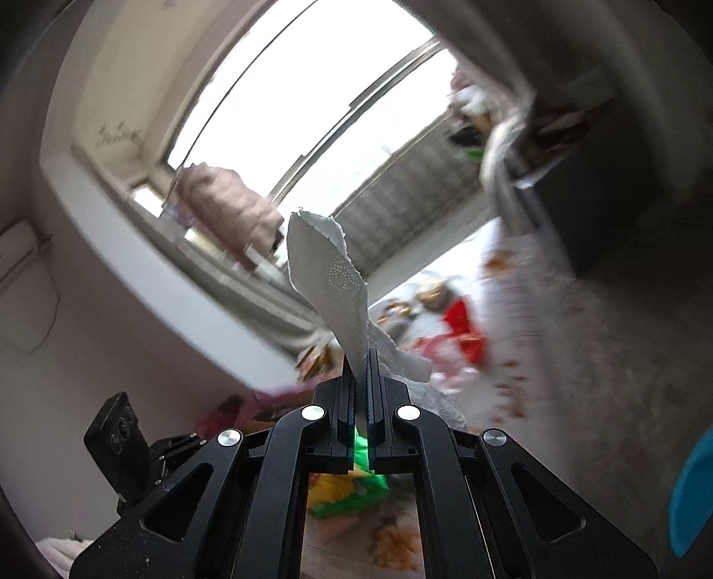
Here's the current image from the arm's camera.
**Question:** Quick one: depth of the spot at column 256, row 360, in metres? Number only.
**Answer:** 1.336

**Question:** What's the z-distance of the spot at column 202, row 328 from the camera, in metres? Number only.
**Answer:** 1.170

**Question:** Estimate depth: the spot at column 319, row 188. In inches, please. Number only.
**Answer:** 80.8

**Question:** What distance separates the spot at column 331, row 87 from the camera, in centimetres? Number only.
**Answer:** 170.7

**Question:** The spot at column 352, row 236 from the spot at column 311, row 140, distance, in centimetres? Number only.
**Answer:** 89.0

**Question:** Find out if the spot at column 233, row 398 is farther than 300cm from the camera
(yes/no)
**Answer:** No.

